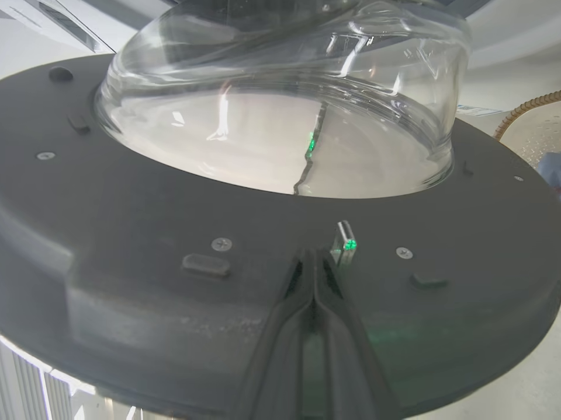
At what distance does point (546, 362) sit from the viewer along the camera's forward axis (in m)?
0.429

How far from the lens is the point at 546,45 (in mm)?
280

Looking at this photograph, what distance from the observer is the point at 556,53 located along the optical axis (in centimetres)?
29.0

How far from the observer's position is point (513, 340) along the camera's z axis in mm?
103

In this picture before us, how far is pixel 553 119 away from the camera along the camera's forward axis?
1.163 ft

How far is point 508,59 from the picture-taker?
13.10 inches

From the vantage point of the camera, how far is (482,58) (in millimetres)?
349

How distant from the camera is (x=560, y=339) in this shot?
41.2cm

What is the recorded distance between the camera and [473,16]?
275mm
